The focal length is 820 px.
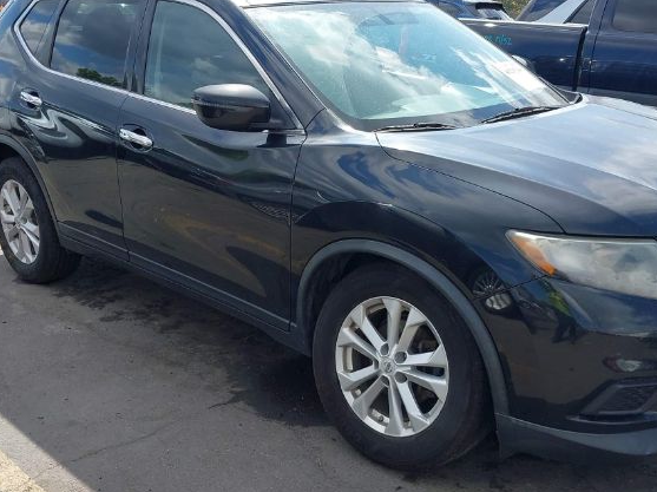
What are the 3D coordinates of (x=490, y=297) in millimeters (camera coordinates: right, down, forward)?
(528, 170, 2652)

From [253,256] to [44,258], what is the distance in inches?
81.4

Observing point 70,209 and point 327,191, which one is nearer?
point 327,191

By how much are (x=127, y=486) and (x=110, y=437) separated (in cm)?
41

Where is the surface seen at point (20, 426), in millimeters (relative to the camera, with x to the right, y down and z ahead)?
(-1301, 765, 3593)

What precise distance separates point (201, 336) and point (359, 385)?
5.02ft

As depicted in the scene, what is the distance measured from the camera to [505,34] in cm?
766

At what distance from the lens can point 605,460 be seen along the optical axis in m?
2.63

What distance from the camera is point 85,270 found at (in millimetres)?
5525

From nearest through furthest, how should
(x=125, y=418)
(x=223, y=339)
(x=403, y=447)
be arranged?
1. (x=403, y=447)
2. (x=125, y=418)
3. (x=223, y=339)

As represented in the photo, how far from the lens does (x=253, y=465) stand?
3239 millimetres

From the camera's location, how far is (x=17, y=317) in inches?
188

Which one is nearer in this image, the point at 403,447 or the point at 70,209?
the point at 403,447

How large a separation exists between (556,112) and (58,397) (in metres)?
2.61

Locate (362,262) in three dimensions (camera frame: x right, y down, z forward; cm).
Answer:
(13, 6, 312)

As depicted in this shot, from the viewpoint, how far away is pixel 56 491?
3.12m

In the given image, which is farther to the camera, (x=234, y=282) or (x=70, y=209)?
(x=70, y=209)

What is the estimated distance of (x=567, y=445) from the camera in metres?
2.65

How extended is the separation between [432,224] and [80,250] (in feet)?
8.54

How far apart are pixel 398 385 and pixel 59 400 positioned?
168 cm

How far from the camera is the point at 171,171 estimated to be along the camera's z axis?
378cm

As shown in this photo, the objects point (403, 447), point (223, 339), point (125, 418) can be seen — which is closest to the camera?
point (403, 447)

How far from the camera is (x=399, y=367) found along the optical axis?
9.79 feet
